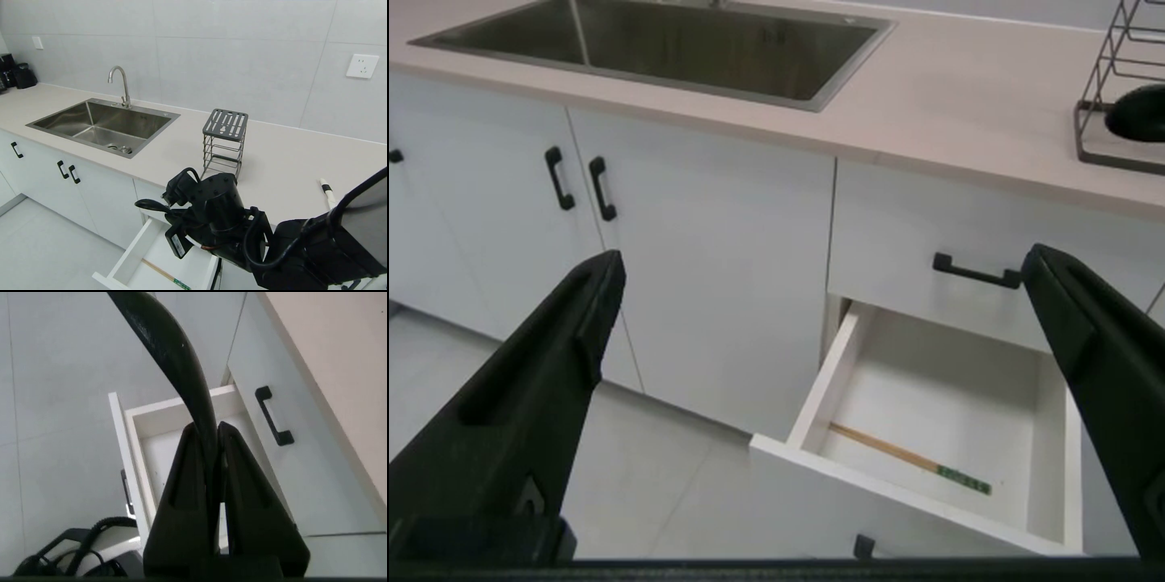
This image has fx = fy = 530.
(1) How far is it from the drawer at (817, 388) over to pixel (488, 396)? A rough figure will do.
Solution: 59 cm.
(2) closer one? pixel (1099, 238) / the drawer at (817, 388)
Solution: Pixel (1099, 238).
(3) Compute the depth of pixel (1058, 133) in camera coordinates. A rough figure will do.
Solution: 60 cm.
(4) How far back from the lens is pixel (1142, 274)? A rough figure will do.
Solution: 55 cm.
